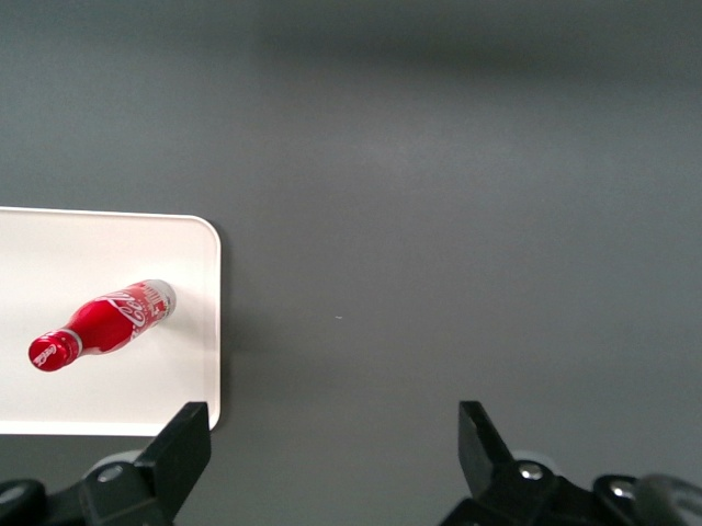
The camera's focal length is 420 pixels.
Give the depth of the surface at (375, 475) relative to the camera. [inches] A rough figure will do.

21 inches

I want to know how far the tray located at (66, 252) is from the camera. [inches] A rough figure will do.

19 inches

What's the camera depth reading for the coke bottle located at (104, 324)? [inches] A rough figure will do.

14 inches

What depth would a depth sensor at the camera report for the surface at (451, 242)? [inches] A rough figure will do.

20 inches

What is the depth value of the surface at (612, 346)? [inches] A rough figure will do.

21 inches

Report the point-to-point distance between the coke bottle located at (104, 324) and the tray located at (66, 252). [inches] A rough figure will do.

7 inches

